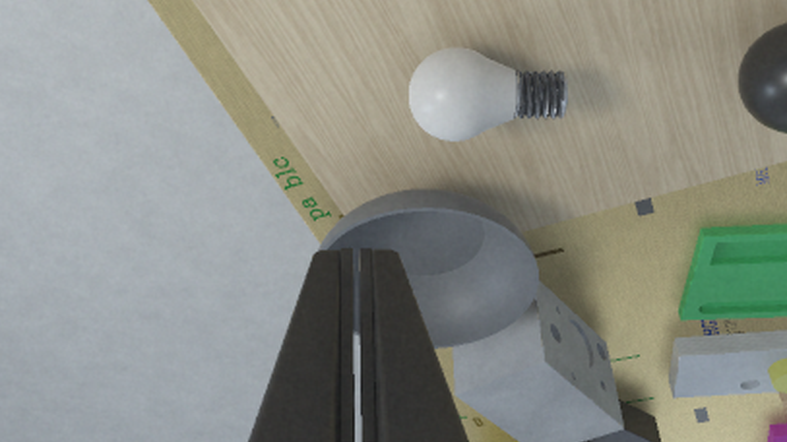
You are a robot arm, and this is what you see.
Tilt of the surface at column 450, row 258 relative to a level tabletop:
1 deg
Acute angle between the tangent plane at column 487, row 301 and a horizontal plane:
57 deg
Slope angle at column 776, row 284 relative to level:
0 deg
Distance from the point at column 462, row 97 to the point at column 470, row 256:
17.2 cm
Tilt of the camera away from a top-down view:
47 deg
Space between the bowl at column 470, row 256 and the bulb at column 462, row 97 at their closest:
4.1 cm
